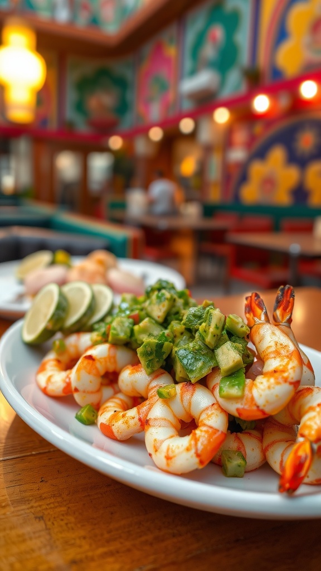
Q: Edge to edge, how wide is the diced avocado at pixel (195,359)?
A: Approx. 0.8 inches.
Q: How long is the lime slice at pixel (44,315) from one end to the other?
A: Approx. 2.0 inches.
Q: How wide does the hand have to open to take the avocado salsa at pixel (183,348)?
A: Approx. 4.3 inches.
Q: Distance, the cooked shrimp at pixel (272,373) to the diced avocado at pixel (195,359)?
A: Approx. 1.8 inches.
Q: Please estimate how far the avocado salsa at pixel (183,348) lies from the lime slice at pixel (44,315).
A: Approx. 6.8 inches.
Q: Tell me the width of the cooked shrimp at pixel (272,373) in the real world.
A: Approx. 1.8 inches.
